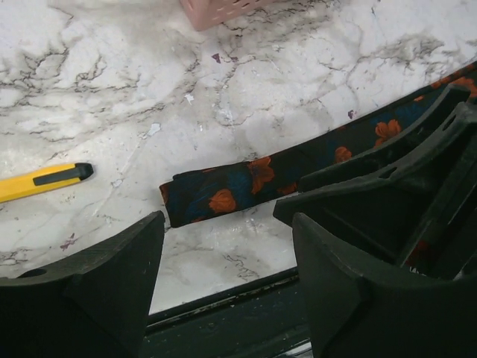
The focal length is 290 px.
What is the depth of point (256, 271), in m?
0.276
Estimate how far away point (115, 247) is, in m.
0.096
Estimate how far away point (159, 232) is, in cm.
13.9
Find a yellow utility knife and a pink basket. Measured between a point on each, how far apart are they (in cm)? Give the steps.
Yellow utility knife: pixel (52, 178), depth ≈ 21.1 cm
Pink basket: pixel (206, 14), depth ≈ 22.9 cm
Offset in the image plane ≈ 17.0 cm
Depth offset = 22.9 − 21.1 = 1.8 cm
Distance = √(offset in the image plane² + depth offset²) = √(17.0² + 1.8²) = 17.1 cm
